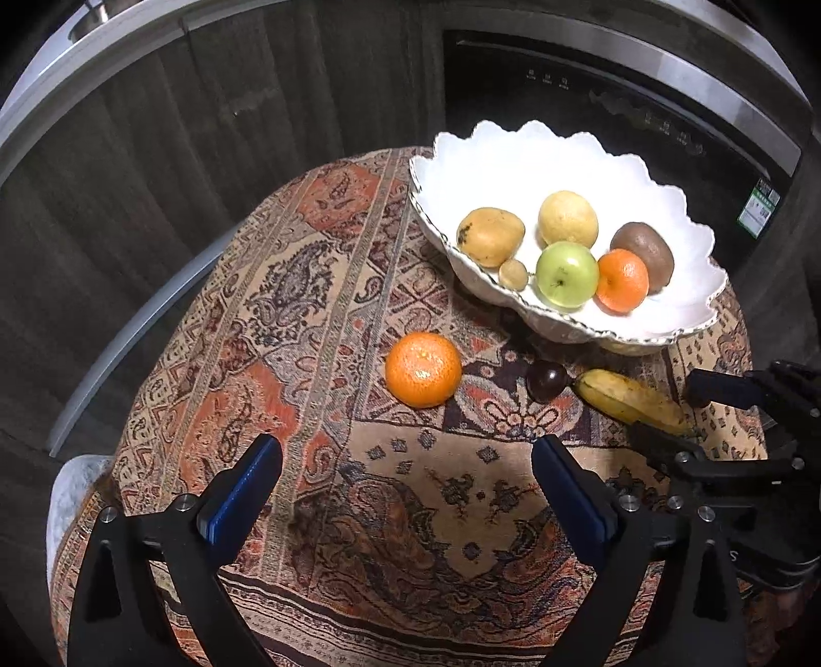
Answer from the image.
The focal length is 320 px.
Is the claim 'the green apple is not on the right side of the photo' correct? No.
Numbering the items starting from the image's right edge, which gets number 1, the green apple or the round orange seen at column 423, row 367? The green apple.
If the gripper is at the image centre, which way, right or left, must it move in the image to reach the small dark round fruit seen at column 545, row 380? Right.
